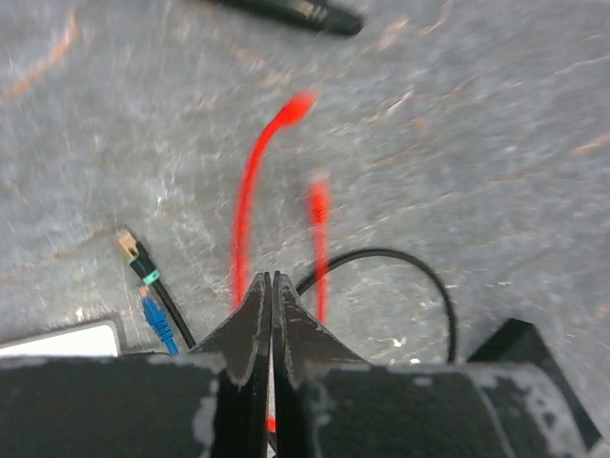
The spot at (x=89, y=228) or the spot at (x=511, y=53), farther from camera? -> The spot at (x=511, y=53), it's more distant.
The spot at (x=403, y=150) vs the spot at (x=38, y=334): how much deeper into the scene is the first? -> Around 101 mm, I think.
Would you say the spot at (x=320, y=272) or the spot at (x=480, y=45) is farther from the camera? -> Looks like the spot at (x=480, y=45).
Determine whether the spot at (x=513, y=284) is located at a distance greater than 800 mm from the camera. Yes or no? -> no
